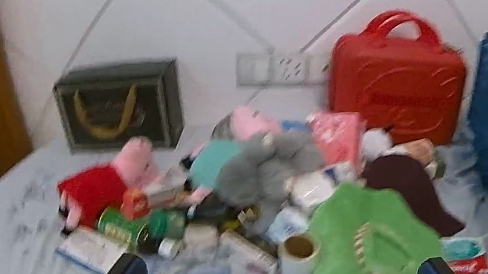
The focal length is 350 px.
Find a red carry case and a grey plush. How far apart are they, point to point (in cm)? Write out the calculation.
Red carry case: at (403, 84), depth: about 64.4 cm
Grey plush: at (253, 178), depth: about 45.1 cm
Offset in the image plane: about 33.0 cm
Depth offset = 64.4 - 45.1 = 19.3 cm
Total distance = sqrt(offset in the image plane^2 + depth offset^2) = sqrt(33.0^2 + 19.3^2) = 38.2 cm
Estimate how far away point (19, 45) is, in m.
0.662
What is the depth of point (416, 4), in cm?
70.8
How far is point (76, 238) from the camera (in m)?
0.480
